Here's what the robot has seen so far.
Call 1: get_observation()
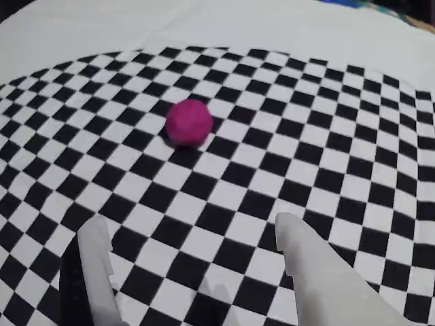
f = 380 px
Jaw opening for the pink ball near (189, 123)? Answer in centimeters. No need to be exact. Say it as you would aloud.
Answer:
three centimetres
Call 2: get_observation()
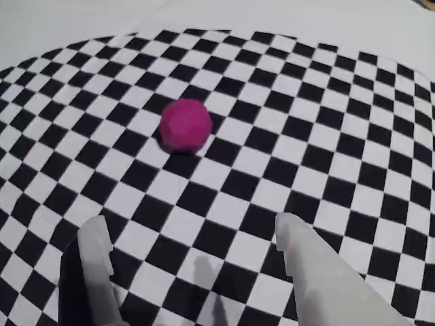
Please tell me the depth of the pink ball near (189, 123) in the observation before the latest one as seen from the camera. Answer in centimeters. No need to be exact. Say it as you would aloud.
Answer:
twenty-five centimetres
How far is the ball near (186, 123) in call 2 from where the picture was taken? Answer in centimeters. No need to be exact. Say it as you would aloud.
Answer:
twenty-two centimetres
